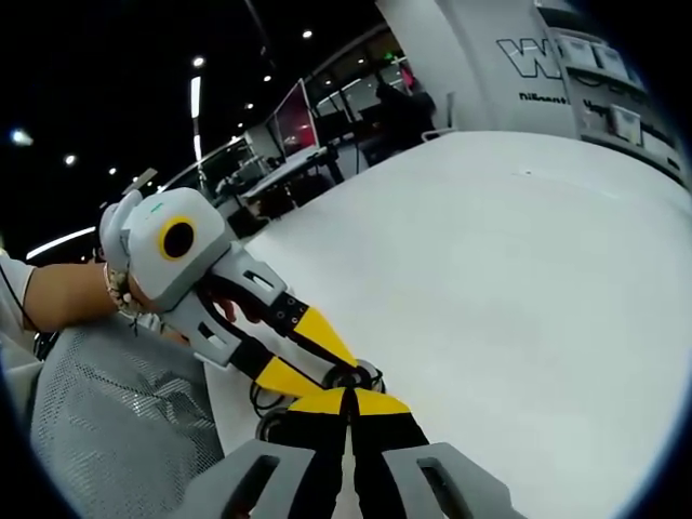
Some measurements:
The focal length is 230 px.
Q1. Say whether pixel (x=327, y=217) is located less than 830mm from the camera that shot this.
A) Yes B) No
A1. A) Yes

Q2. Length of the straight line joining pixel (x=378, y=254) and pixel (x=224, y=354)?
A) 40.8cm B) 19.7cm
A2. B) 19.7cm

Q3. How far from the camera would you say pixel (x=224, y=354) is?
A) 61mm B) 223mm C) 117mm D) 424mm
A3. C) 117mm

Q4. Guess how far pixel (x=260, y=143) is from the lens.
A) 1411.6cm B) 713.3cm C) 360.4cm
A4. C) 360.4cm

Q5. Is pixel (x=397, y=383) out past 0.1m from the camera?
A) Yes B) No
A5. A) Yes

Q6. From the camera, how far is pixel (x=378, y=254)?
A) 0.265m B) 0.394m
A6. A) 0.265m

